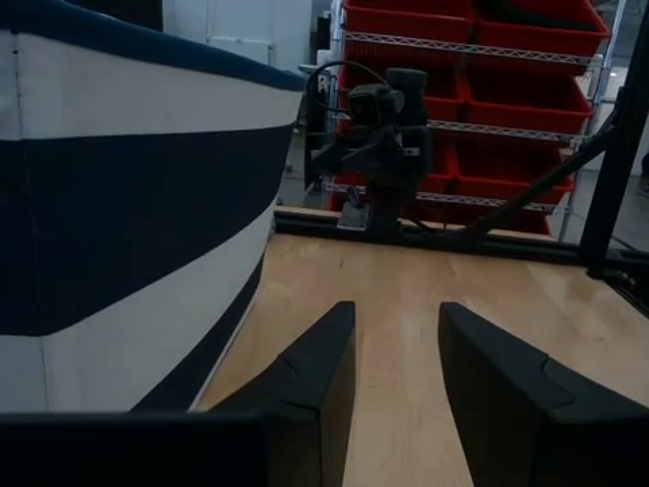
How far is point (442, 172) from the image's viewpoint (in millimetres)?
2123

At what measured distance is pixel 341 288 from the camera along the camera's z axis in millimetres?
566

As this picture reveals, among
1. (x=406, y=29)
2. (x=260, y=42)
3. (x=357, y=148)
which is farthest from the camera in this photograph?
(x=260, y=42)

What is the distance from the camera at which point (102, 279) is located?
0.550 ft

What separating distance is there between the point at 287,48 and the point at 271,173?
129.29 inches

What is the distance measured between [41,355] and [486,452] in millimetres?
147

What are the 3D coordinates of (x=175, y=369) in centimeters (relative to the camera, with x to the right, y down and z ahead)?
(-8.4, 7.1, 25.3)

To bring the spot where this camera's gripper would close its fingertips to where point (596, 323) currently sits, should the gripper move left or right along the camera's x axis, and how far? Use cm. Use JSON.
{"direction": "right", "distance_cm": 32.1}

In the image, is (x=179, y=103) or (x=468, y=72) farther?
(x=468, y=72)

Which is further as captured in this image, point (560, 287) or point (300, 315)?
point (560, 287)

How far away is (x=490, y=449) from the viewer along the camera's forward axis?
0.243 ft

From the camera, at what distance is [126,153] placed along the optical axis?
0.156 metres

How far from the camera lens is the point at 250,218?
0.308m

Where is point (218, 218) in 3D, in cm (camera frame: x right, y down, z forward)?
(-5.7, -1.3, 24.3)

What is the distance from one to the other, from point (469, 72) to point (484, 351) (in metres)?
2.286

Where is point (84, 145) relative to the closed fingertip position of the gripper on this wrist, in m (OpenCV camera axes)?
(-0.092, -0.050, 0.031)

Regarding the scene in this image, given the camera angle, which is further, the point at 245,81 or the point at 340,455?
the point at 245,81

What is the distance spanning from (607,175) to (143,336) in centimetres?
72.1

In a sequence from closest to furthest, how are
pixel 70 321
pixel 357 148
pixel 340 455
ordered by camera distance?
pixel 340 455
pixel 70 321
pixel 357 148

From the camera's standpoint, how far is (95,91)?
134mm

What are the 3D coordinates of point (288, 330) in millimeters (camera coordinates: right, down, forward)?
(-36, 91, 459)

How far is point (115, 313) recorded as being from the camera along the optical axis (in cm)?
18.3

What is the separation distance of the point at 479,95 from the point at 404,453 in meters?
2.115

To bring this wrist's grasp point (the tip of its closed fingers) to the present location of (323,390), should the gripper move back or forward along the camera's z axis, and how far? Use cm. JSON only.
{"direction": "back", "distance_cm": 4.4}

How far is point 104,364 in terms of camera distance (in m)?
0.185

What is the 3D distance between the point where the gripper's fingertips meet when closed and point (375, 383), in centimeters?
29.7

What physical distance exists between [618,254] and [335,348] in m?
0.804
